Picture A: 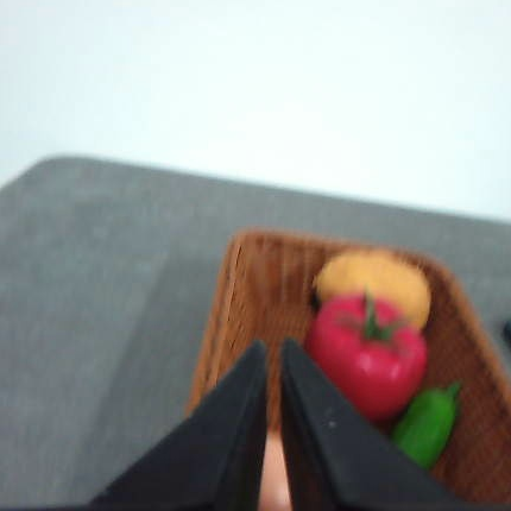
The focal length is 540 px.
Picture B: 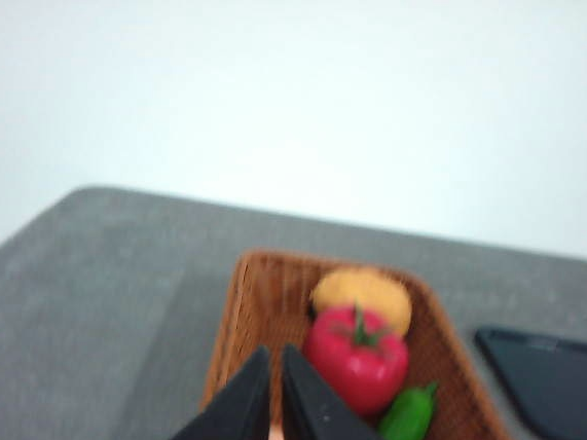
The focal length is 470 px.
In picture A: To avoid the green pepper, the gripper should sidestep left.
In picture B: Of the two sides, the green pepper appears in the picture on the right.
